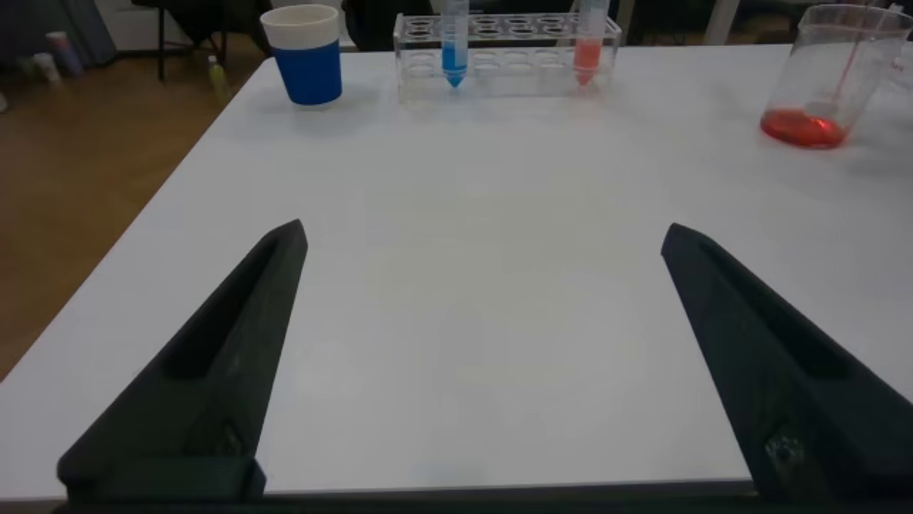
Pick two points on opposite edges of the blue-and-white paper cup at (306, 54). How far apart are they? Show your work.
True span ≈ 6.4 cm
Edges: (274, 56), (338, 53)
Span in pixels = √((338 − 274)² + (56 − 53)²) = 64 px
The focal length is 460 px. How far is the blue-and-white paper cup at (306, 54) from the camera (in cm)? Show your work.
Distance = focal length × true span ÷ span in pixels = 460 × 6.4 ÷ 64 = 46.0 cm
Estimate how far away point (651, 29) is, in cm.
292.8
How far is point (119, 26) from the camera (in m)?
2.649
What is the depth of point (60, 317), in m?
0.290
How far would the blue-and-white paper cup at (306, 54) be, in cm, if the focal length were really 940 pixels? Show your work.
Distance = focal length × true span ÷ span in pixels = 940 × 6.4 ÷ 64 = 94.0 cm
